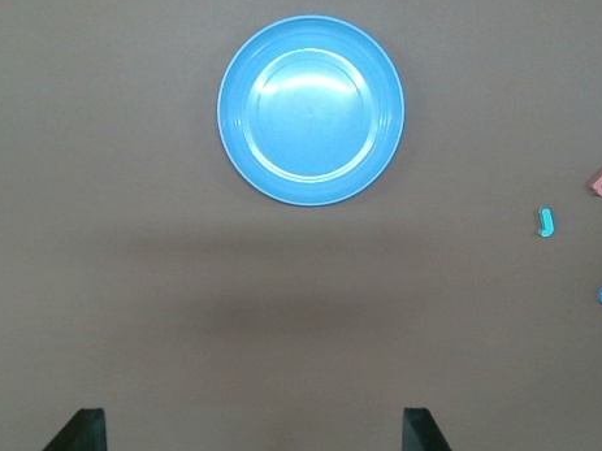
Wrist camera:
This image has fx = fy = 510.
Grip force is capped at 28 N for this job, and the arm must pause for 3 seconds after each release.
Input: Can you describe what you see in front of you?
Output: I see a plain grey-brown surface with a blue plate on it and the two dark tips of my gripper at the bottom edge. Over on the right there is a small teal J-shaped piece, and bits of a pink object and a blue object are just visible at the edge.
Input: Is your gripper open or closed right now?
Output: It's open.
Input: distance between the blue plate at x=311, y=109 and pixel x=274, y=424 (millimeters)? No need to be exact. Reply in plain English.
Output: The Euclidean distance from the blue plate at x=311, y=109 to pixel x=274, y=424 measures 384 mm.
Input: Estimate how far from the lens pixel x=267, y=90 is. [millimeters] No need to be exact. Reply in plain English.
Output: The depth of pixel x=267, y=90 is 545 mm.
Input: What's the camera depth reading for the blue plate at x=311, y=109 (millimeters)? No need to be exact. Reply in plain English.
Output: The photo places the blue plate at x=311, y=109 at a depth of 552 mm.
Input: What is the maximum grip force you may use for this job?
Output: 28 N
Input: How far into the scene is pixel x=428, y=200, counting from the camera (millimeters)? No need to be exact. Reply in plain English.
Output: Pixel x=428, y=200 sits 581 mm from the camera.
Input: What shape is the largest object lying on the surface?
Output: It is round.
